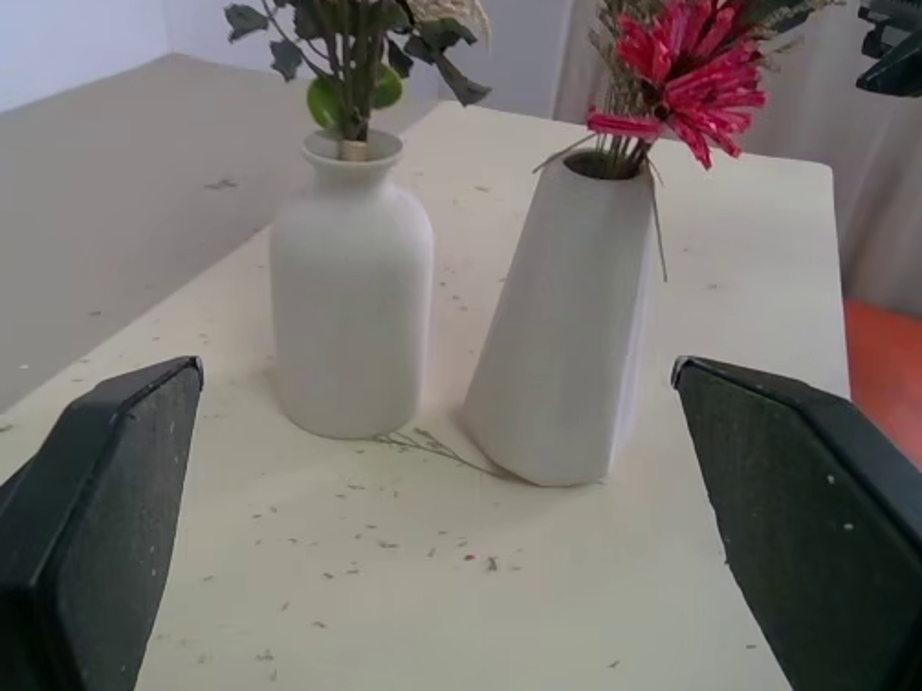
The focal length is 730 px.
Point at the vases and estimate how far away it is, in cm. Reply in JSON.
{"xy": [351, 307], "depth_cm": 31.6}
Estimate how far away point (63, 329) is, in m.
0.44
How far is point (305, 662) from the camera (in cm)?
26.3
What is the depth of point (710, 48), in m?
0.23
